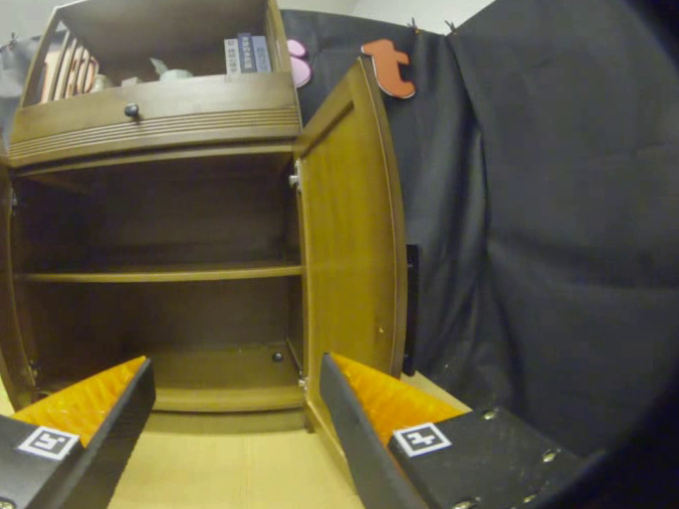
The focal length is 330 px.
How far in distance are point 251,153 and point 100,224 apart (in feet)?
1.737

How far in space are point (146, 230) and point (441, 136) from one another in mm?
1032

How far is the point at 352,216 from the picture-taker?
0.335 m

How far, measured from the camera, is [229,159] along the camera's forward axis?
0.508 m

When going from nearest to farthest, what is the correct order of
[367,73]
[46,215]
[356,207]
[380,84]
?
[367,73] < [356,207] < [46,215] < [380,84]

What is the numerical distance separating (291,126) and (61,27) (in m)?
0.820

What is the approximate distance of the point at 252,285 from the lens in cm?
86.8

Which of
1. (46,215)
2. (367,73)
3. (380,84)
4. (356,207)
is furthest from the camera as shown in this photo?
(380,84)

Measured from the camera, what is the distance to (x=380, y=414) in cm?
10.8

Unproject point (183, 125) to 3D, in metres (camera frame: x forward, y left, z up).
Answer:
(0.429, 0.238, 0.235)

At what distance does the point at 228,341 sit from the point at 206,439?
1.306 feet

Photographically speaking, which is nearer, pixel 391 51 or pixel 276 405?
pixel 276 405

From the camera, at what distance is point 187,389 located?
1.948 ft

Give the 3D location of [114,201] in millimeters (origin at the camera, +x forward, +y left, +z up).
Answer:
(681, 584, 156)

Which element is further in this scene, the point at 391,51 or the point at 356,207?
the point at 391,51

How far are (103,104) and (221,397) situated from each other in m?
0.686

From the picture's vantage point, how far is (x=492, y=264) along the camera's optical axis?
43.11 inches

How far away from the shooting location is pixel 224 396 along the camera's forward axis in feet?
1.939

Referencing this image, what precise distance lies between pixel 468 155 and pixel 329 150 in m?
0.918

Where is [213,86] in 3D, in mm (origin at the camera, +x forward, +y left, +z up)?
(443, 193, 322)

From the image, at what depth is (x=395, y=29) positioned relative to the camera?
103.0 centimetres

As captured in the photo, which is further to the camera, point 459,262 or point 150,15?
point 459,262

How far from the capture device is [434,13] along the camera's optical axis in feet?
3.826
